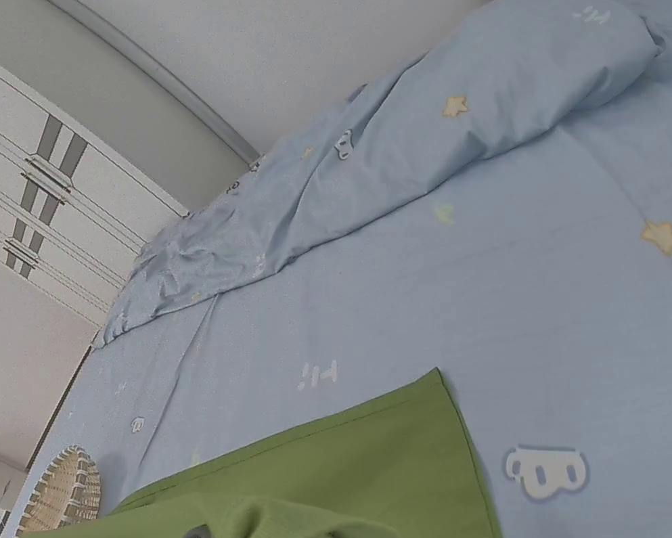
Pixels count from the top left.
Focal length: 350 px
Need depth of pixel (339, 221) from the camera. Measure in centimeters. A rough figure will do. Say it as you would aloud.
fifty-two centimetres
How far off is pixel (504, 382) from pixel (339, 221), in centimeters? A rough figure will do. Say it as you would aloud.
thirty-three centimetres
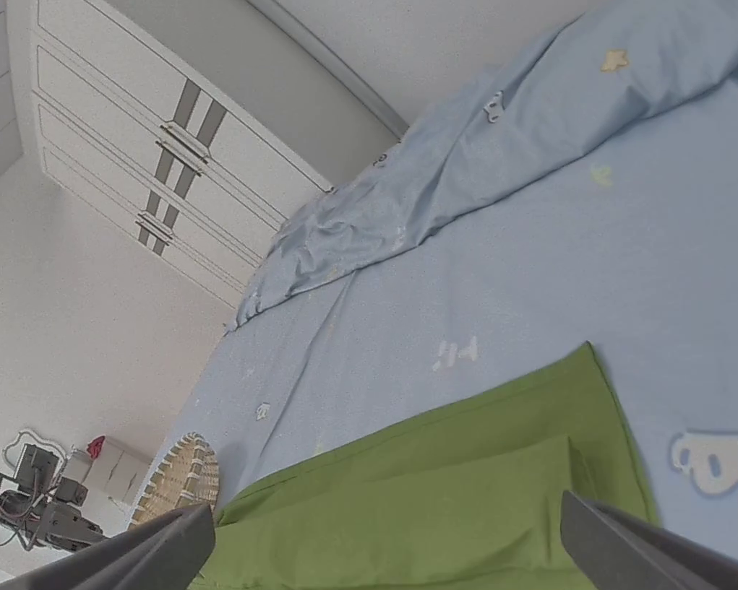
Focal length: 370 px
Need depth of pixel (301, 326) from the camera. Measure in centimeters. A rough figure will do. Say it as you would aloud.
seventy-two centimetres
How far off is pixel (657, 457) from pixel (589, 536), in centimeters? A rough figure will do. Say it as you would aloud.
thirteen centimetres
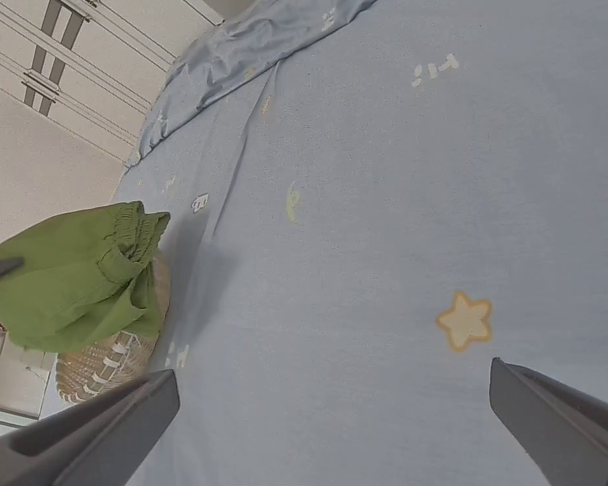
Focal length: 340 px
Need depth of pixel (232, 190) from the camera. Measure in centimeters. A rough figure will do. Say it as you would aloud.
forty-eight centimetres
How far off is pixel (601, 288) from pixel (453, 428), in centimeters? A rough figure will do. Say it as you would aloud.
eleven centimetres
